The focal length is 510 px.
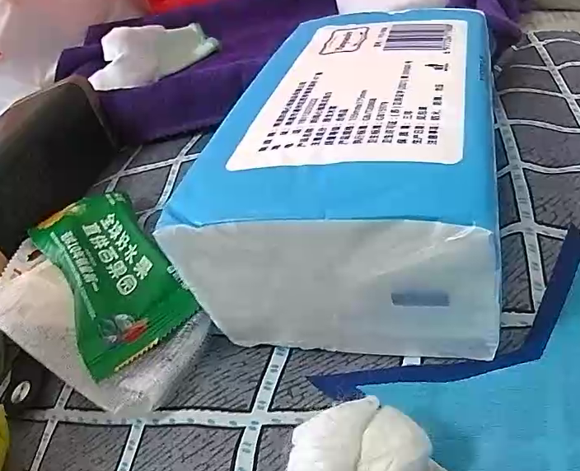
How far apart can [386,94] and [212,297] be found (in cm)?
8.2

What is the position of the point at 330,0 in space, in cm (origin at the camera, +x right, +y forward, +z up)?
(2.9, 41.4, 21.0)

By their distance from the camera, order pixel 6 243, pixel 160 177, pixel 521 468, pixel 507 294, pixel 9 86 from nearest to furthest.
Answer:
pixel 521 468
pixel 507 294
pixel 6 243
pixel 160 177
pixel 9 86

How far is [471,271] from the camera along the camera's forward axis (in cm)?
11.5

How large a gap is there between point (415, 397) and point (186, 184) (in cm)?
8.9

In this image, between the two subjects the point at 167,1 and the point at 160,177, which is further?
the point at 167,1

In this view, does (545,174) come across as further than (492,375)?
Yes

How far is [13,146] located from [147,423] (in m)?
0.18

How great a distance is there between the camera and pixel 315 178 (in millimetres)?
129

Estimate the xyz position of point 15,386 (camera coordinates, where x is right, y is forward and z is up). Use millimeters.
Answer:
(-117, 184, -55)

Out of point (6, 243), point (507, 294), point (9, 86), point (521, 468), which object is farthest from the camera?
point (9, 86)

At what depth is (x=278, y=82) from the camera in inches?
7.16

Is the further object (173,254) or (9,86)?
(9,86)

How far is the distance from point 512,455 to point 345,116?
0.347 feet

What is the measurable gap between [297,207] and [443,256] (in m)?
0.04

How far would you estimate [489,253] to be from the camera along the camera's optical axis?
4.32 inches

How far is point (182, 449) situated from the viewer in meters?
0.14

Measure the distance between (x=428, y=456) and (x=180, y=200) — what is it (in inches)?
3.72

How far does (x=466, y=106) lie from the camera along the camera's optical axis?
140 millimetres

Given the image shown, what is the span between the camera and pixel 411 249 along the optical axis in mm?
116

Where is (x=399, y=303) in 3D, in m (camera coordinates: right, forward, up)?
(0.029, 0.130, -0.017)

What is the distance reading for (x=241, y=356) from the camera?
16.5 cm

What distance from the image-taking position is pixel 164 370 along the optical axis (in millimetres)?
156
